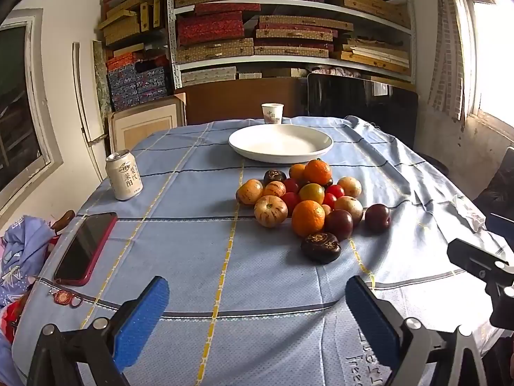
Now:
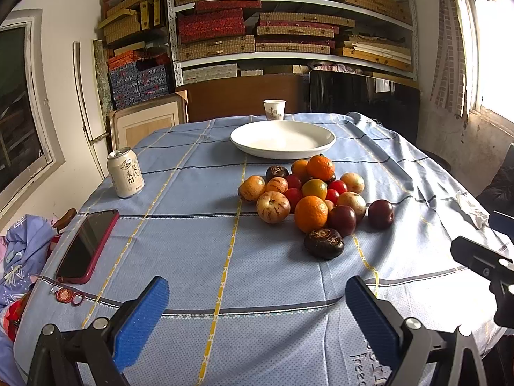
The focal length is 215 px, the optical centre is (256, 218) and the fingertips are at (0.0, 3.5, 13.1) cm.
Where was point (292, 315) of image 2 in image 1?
[288, 318]
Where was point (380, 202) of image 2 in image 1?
[377, 206]
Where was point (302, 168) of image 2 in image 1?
[299, 172]
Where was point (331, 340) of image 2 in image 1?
[328, 342]
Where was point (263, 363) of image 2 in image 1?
[260, 365]
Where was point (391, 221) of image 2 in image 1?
[387, 225]
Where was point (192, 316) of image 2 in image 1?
[190, 318]
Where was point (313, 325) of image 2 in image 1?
[310, 328]
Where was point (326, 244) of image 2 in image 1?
[323, 248]
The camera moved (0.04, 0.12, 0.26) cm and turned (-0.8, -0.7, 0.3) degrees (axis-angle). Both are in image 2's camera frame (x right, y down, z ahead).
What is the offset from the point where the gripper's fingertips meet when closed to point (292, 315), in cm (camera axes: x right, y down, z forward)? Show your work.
Match in image 1: (288, 318)
Lens distortion: small
With the camera's turn undone = (288, 318) rotated by (0.8, 0.7, -0.3) degrees = (291, 314)
Disparity in x = 291 − 292 = -1 px, too small to triangulate
Depth ≈ 17.5 cm
Right of the camera ≈ 3.1 cm
Down from the camera ≈ 8.5 cm
Offset = (right, down, depth) − fingertips = (3.1, 8.5, 17.5) − (0.0, 3.5, 13.1) = (3.1, 5.0, 4.4) cm
Is that point where the fingertips would close? no
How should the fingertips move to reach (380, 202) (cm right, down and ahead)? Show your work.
Match in image 1: (377, 206)
Lens distortion: too large to triangulate
Depth ≈ 26.7 cm
Right of the camera ≈ 17.5 cm
Down from the camera ≈ -2.3 cm
Offset = (right, down, depth) − fingertips = (17.5, -2.3, 26.7) − (0.0, 3.5, 13.1) = (17.5, -5.8, 13.6) cm
Is that point where the fingertips would close? no
